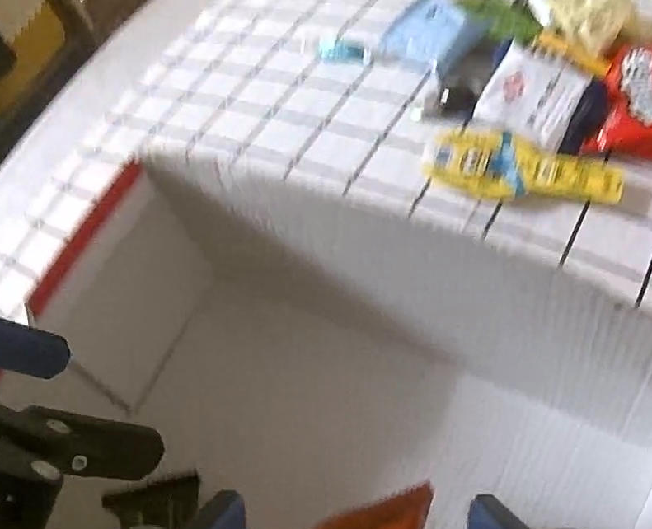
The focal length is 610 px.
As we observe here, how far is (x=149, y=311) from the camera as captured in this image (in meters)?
0.33

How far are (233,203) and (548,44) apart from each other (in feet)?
0.82

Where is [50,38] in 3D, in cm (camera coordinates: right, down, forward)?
(-92.0, -79.1, 182.8)

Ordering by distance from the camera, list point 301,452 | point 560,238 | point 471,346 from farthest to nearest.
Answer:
point 560,238 → point 301,452 → point 471,346

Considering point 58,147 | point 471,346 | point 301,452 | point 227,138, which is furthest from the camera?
point 58,147

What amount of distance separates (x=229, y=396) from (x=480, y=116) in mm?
236

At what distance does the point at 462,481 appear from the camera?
0.864ft

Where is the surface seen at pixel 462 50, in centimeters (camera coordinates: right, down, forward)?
(9.0, -14.9, 39.6)

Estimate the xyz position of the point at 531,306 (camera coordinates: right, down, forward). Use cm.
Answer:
(7.5, 1.4, 21.6)

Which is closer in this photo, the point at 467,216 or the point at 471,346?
the point at 471,346

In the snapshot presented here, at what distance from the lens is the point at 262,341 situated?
0.33 meters

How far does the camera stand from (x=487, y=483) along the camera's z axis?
0.850ft

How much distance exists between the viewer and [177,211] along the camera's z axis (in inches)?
12.59

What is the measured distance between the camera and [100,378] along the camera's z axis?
1.001ft

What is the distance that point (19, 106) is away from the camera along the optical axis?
1773mm

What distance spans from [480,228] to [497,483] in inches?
5.73

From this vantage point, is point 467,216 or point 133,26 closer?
point 467,216

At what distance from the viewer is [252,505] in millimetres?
284

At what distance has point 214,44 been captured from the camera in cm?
52.8

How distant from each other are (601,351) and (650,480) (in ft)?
0.27

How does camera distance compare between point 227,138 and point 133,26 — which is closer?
point 227,138

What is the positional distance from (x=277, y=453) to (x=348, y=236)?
11.9 centimetres
